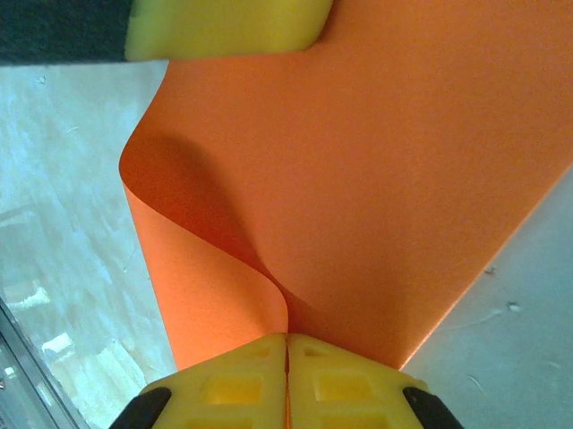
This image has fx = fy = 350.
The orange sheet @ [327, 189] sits 2 in from the gripper's fingertips.
